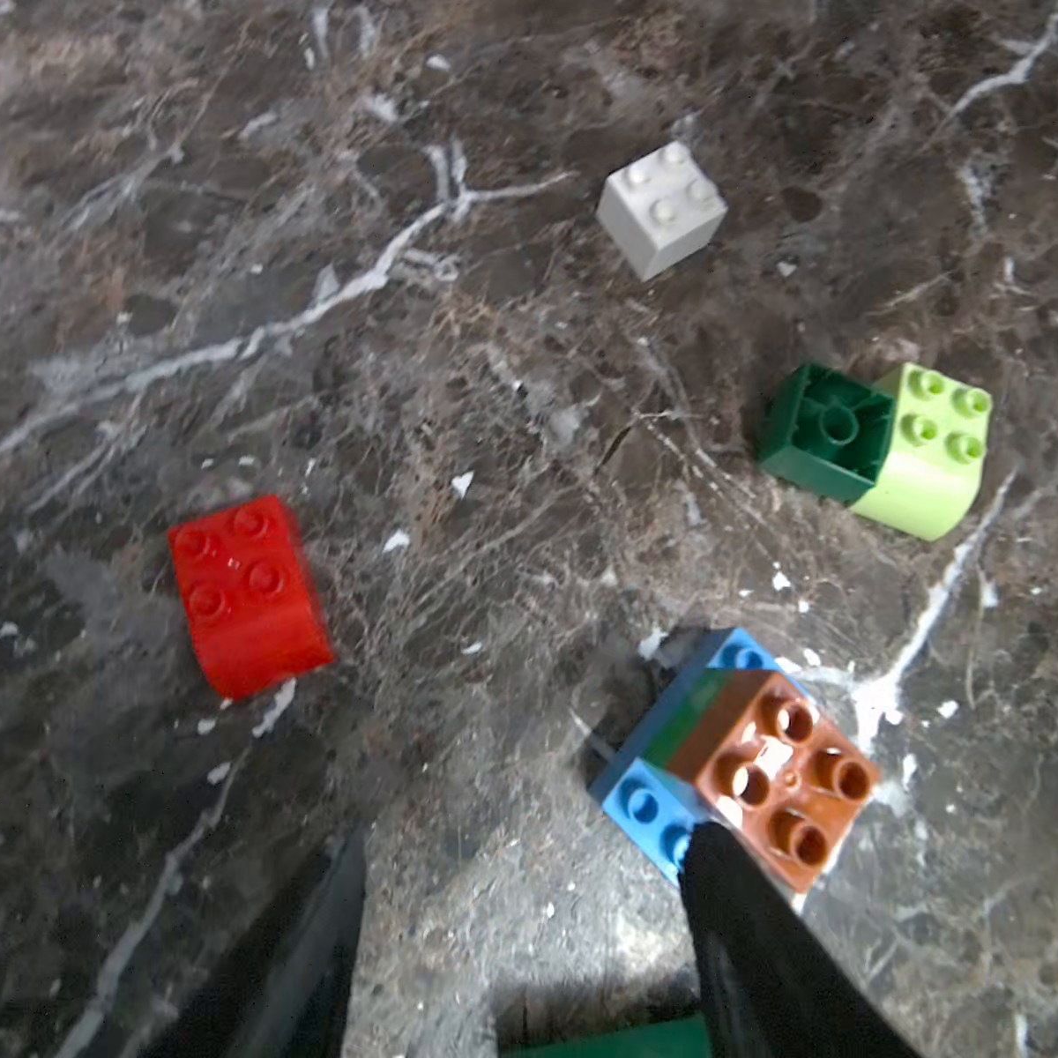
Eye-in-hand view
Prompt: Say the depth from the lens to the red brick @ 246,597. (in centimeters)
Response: 16.5 cm.

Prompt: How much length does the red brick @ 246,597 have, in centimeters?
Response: Looks like 5.0 cm.

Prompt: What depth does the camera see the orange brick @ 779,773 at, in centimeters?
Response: It's roughly 12.8 cm from the lens.

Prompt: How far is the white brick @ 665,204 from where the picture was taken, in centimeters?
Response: It's roughly 20.6 cm from the lens.

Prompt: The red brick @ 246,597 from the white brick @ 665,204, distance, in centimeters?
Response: That's roughly 18.0 cm.

